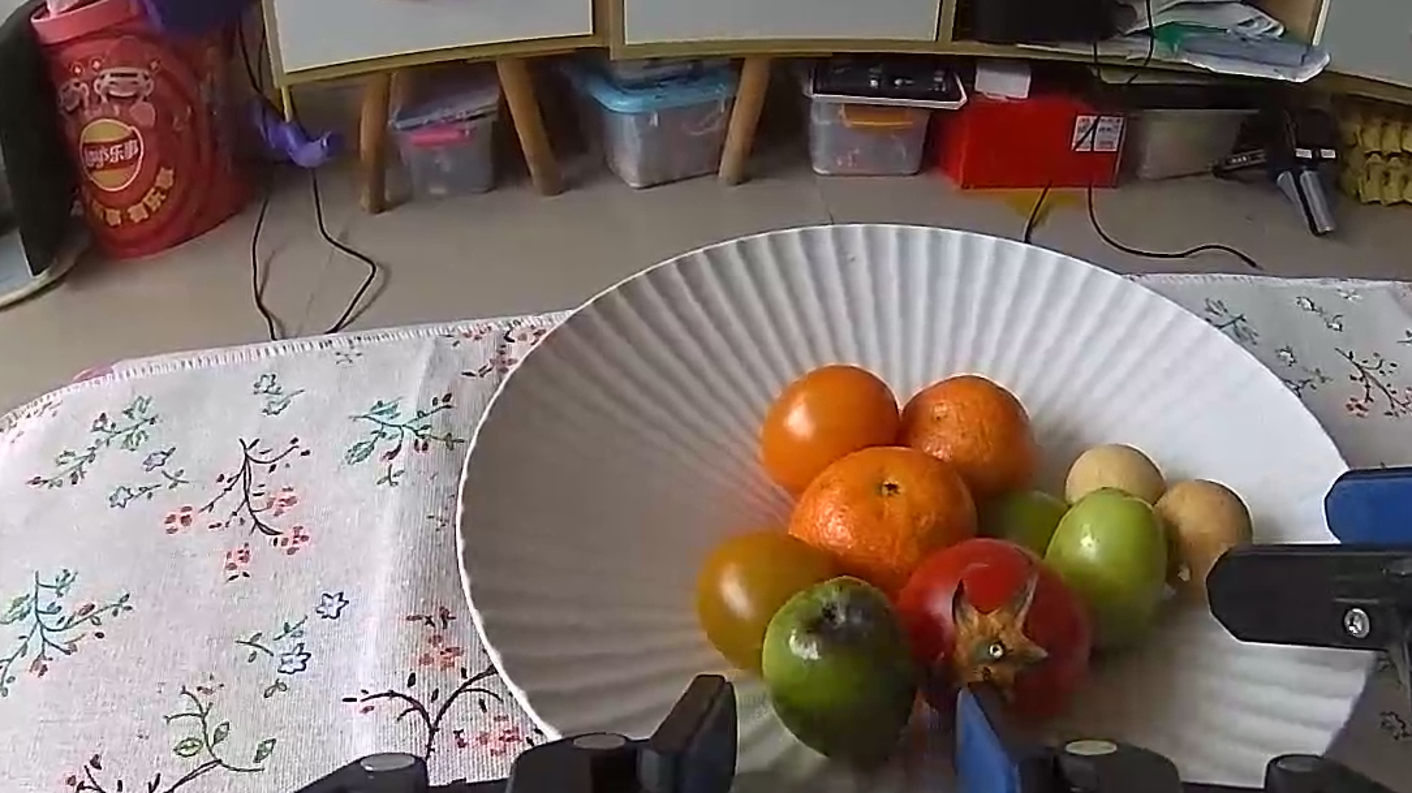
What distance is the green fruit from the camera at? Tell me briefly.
The green fruit sits about 160 mm away.

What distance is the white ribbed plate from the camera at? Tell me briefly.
The white ribbed plate sits about 215 mm away.

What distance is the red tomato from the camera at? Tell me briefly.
The red tomato sits about 168 mm away.

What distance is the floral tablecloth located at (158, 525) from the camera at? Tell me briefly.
The floral tablecloth sits about 235 mm away.

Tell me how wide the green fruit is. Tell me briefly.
About 26 mm, judging by the image.

